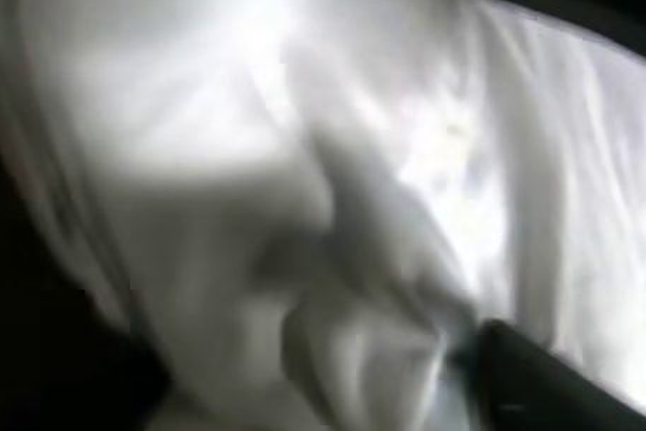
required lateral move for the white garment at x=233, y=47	left
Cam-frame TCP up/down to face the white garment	up
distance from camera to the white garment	9 centimetres
